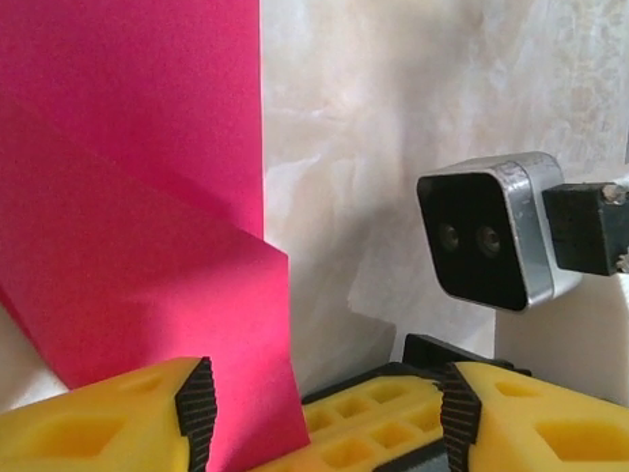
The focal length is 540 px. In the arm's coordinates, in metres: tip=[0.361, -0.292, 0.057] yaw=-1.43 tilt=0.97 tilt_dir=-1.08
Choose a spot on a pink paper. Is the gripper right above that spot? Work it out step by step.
Pink paper: at (103, 173)
Where the gripper would land: (206, 337)
Error right in the image: about -0.019 m
Error up in the image: about 0.036 m
Image right, in the arm's axes = (cos(yaw), sin(yaw)) = (cos(-1.43), sin(-1.43)) = (0.140, -0.990)
Image up, in the arm's axes = (-sin(yaw), cos(yaw)) = (0.990, 0.140)
Move = error right * image right + error up * image up = -0.019 * (0.140, -0.990) + 0.036 * (0.990, 0.140) = (0.033, 0.024) m
Target = tip + move = (0.361, -0.292) + (0.033, 0.024) = (0.394, -0.268) m
Length of the move = sqrt(0.033^2 + 0.024^2) = 0.041 m
Lined up (within 0.02 m)? 0.041 >= 0.02, so no
